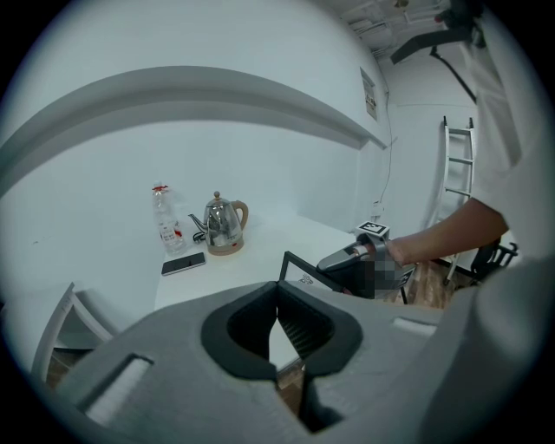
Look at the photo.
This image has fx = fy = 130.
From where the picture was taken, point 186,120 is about 39.3 cm away.
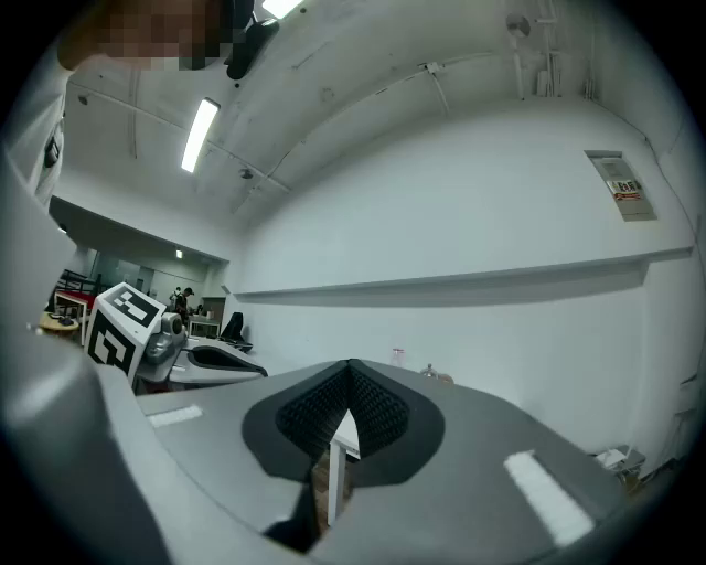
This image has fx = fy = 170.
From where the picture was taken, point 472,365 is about 73.4 cm away.
